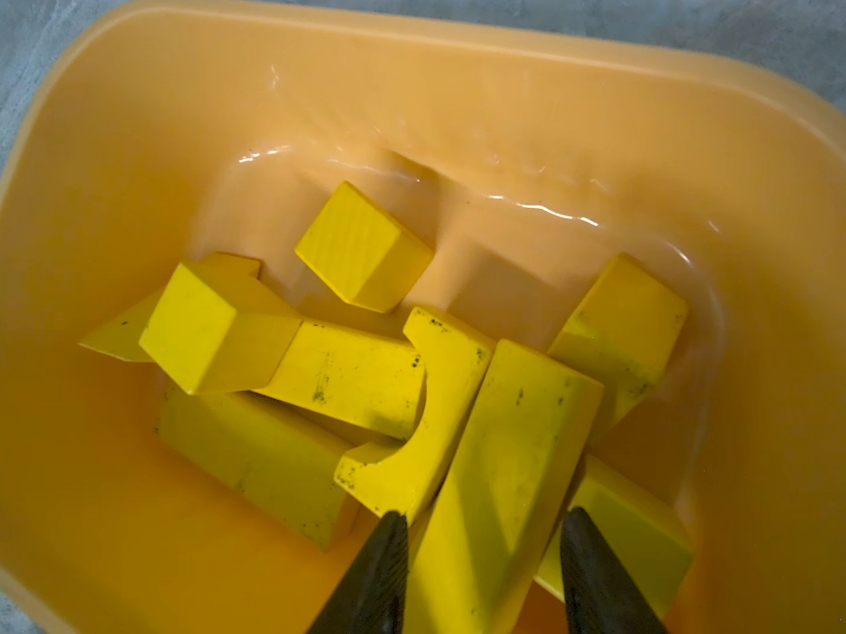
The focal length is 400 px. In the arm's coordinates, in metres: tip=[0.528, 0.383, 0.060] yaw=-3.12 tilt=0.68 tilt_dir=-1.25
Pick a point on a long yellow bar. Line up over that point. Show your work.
Long yellow bar: pixel (505, 475)
Where the gripper would land: (483, 517)
Gap right in the picture ≈ 0.005 m
Gap up in the picture ≈ 0.011 m
Picture right, in the arm's axes = (cos(yaw), sin(yaw)) = (cos(-3.12), sin(-3.12)) = (-1.000, -0.022)
Picture up, in the arm's axes = (-sin(yaw), cos(yaw)) = (0.022, -1.000)
Move = gap right × picture right + gap up × picture up = 0.005 × (-1.000, -0.022) + 0.011 × (0.022, -1.000) = (-0.005, -0.011) m
Goal = tip + move = (0.528, 0.383) + (-0.005, -0.011) = (0.523, 0.372) m
Distance to move = √((-0.005)² + (-0.011)²) = 0.012 m
Lined up to begin with (within 0.02 m)? 0.012 < 0.02, so yes
